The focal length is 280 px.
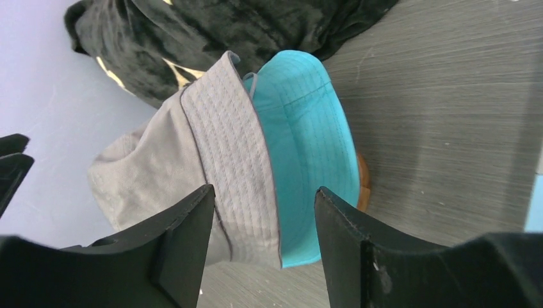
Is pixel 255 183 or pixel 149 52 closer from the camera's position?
pixel 255 183

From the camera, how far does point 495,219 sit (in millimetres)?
250

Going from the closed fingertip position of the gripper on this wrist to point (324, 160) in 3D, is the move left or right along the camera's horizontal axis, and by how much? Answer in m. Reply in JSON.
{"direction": "right", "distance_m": 0.050}

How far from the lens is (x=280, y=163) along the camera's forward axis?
0.223m

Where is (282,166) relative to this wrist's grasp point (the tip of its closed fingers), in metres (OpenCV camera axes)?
(0.015, -0.011, 0.074)

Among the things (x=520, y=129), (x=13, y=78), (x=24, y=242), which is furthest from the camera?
(x=13, y=78)

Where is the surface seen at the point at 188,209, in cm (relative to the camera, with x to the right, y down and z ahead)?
(-3.0, 2.0, 10.6)

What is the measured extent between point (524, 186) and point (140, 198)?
320 millimetres

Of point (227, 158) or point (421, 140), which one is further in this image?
point (421, 140)

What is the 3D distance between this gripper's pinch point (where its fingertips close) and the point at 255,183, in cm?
4.2

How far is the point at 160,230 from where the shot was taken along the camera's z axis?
0.085 meters

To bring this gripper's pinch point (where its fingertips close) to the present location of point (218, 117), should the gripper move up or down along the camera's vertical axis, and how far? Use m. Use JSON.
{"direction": "up", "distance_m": 0.046}

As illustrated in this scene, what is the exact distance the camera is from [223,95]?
0.190 metres

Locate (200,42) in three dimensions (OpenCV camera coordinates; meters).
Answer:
(-0.101, -0.171, 0.413)

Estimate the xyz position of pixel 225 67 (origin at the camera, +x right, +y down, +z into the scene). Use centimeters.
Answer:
(-2.9, -6.0, 18.6)

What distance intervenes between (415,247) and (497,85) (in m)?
0.301

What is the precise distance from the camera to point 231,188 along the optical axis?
0.195 m

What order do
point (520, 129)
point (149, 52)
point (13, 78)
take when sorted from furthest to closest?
point (13, 78) > point (149, 52) > point (520, 129)

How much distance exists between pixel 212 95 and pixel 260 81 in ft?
0.219

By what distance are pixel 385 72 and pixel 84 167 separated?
2.483ft

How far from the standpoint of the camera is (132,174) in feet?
0.629

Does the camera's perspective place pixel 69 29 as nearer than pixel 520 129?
No

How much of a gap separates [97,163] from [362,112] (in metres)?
0.317

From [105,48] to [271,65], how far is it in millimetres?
459

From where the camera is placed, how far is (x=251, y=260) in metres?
0.231

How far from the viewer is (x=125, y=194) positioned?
194mm

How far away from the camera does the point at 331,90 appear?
23.0 cm
